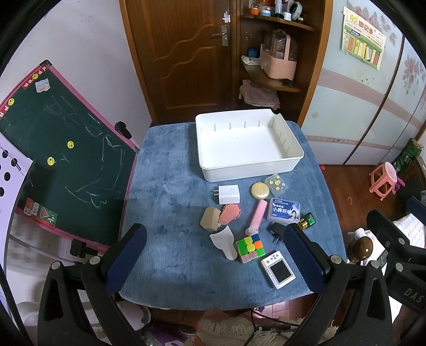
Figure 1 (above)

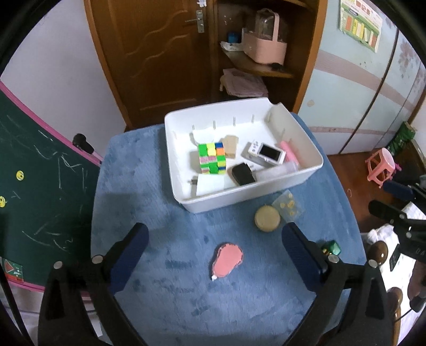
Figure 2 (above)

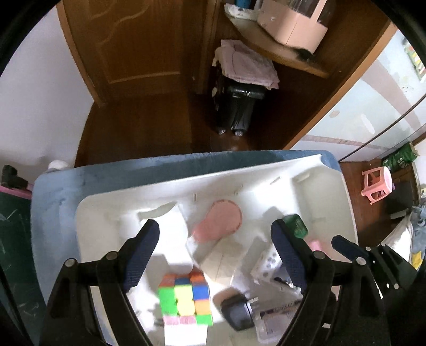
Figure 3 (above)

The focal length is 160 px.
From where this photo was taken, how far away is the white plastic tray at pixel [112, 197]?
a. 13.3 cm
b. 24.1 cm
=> a.
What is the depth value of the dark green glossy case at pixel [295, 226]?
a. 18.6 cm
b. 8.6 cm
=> a.
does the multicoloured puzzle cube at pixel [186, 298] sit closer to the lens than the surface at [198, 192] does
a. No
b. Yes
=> b.
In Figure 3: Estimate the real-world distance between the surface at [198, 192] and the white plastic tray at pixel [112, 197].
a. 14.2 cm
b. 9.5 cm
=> b.
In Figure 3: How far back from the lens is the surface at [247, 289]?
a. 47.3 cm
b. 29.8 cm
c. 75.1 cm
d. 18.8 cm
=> d.
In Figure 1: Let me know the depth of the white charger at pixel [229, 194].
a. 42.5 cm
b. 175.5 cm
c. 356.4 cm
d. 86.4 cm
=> a.
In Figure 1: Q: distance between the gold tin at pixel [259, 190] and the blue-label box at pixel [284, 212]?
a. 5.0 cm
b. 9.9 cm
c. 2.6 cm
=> b.
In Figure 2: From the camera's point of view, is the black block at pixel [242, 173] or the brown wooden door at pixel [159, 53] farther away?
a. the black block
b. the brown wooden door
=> b.
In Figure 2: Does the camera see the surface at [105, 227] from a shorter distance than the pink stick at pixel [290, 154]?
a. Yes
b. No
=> a.
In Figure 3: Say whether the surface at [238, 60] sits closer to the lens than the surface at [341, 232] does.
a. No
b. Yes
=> a.
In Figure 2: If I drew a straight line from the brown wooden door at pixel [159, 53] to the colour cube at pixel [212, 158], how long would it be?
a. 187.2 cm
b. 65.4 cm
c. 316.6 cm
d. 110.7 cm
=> d.
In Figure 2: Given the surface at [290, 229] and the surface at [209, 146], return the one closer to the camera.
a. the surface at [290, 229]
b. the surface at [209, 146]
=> a.
